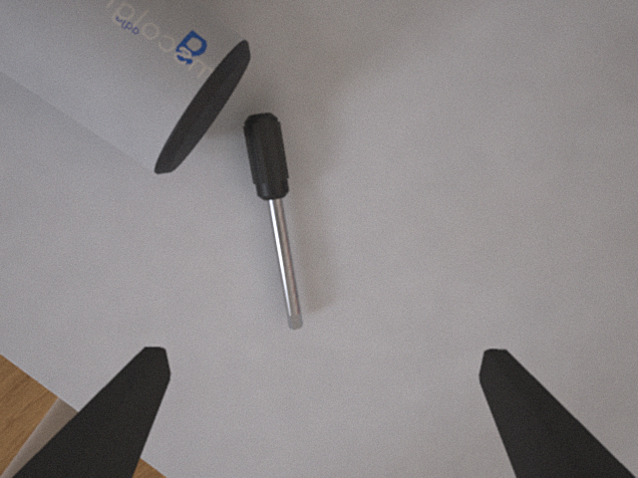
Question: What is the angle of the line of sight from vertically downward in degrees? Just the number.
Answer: 17

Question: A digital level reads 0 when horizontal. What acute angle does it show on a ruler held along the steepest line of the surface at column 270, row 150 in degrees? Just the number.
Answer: 6

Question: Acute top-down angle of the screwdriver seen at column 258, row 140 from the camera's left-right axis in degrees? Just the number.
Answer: 82

